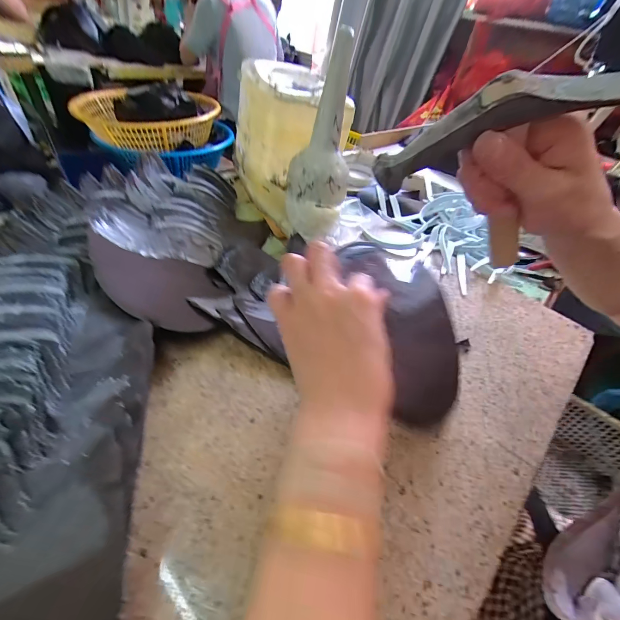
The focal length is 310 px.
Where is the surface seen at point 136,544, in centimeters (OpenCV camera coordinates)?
(-11.5, 15.5, 20.1)

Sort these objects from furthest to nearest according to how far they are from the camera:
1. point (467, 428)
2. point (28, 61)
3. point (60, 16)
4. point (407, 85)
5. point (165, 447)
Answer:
point (407, 85) > point (60, 16) > point (28, 61) > point (467, 428) > point (165, 447)

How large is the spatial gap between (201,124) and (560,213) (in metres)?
1.302

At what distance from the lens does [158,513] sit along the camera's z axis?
0.704ft

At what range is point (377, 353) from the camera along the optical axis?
0.605 feet

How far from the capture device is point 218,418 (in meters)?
0.267

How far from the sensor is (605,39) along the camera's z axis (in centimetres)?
74.5

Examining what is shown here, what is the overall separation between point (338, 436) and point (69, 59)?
1603mm

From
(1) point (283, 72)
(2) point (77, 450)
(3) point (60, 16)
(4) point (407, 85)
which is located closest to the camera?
(2) point (77, 450)

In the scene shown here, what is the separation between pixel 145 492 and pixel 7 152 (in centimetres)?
138.6

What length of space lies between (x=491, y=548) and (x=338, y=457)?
173 mm

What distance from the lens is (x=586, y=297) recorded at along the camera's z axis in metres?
0.342

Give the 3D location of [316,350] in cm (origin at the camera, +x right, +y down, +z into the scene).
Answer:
(0.4, 2.5, 18.5)

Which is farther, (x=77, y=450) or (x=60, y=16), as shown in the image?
(x=60, y=16)

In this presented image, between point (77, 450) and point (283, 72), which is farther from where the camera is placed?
point (283, 72)

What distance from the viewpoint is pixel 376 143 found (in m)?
0.875

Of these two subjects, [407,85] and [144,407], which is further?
[407,85]

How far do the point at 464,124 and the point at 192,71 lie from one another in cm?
160.6

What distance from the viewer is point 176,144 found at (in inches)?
43.62

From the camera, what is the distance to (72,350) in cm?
24.5

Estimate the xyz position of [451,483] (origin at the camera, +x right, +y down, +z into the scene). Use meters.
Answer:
(0.117, 0.144, 0.252)

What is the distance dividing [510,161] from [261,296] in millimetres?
264

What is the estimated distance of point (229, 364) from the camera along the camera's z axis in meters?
0.308
